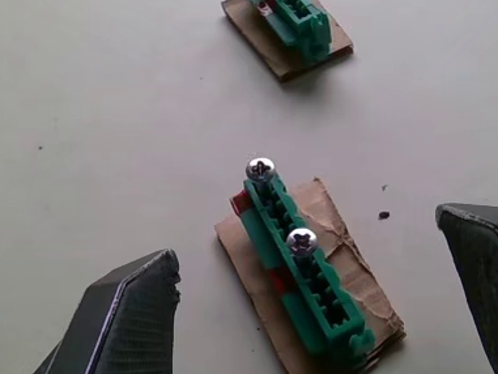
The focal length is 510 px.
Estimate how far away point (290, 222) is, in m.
0.106
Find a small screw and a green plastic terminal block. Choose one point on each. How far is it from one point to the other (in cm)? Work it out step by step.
Small screw: at (301, 241), depth ≈ 10.1 cm
Green plastic terminal block: at (327, 318), depth ≈ 9.9 cm
Offset across the image ≈ 1.6 cm
Depth offset = 10.1 − 9.9 = 0.2 cm
Total distance = √(offset across the image² + depth offset²) = √(1.6² + 0.2²) = 1.6 cm
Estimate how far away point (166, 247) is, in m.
0.126
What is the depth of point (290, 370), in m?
0.105
